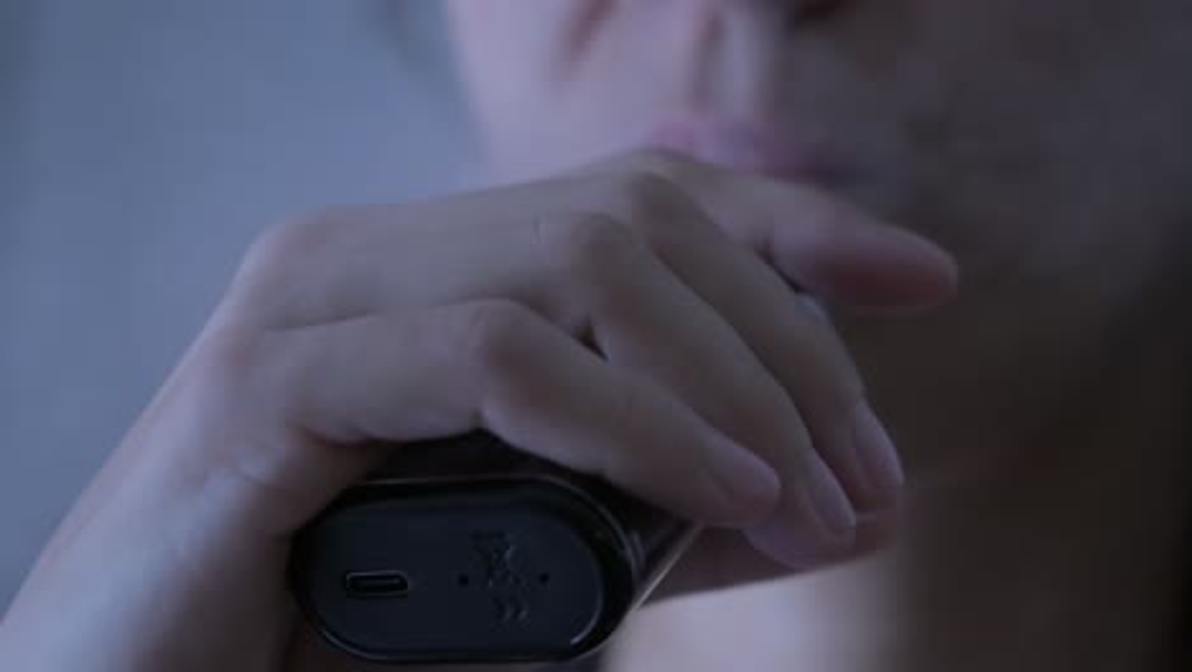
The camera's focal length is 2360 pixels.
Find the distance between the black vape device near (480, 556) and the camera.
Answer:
11.4 in from the camera.
